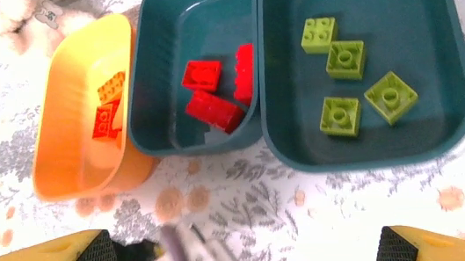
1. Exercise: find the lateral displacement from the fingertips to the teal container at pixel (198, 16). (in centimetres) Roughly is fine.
Looks like 6 centimetres to the left.
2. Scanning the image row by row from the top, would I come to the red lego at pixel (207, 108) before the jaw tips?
Yes.
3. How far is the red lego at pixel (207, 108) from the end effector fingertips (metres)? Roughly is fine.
approx 0.30 metres
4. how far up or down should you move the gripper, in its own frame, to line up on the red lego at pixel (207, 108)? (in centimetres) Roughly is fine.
You'd move 9 centimetres down.
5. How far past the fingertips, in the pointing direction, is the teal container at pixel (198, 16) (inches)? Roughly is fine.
Approximately 16 inches.
